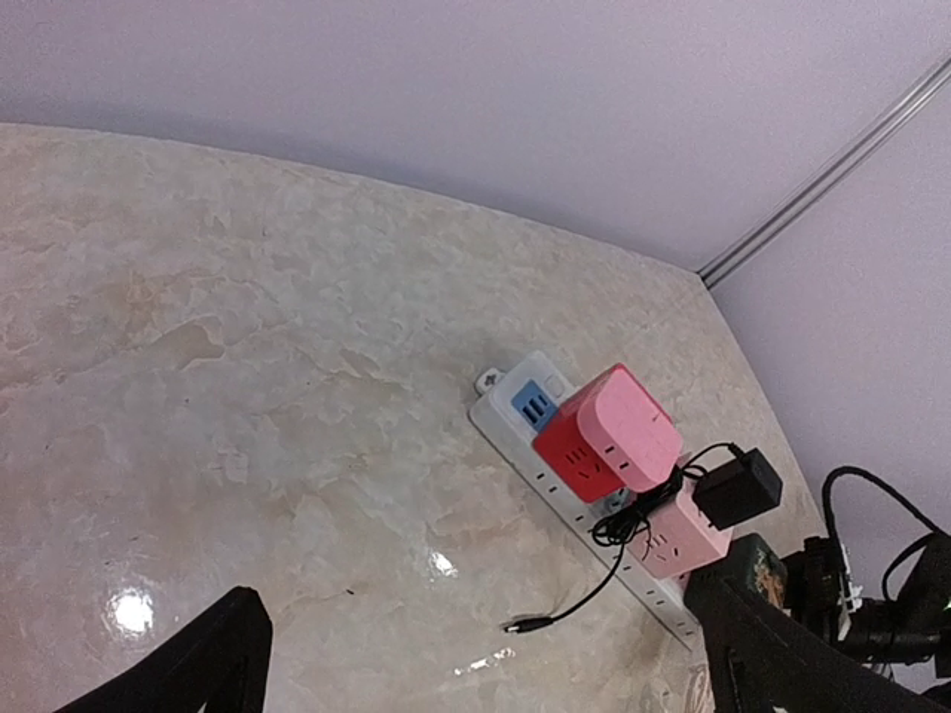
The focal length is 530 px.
Q: If this shot were printed on clear film and looked at from the back, would the black plug-in charger appear on the left or right of the red cube adapter at [568, 456]?
A: left
Q: Reading this photo left to right like a line of text, which comes first, the red cube adapter at [568, 456] or the black plug-in charger?
A: the red cube adapter
Q: Would the pale pink cube adapter at [627, 424] appear on the right or left if this photo were shown mirrored?
A: left
Q: Which way, left or right, should the pale pink cube adapter at [627, 424] be pushed, as seen from the camera, to bring it to the middle of the picture?
A: left
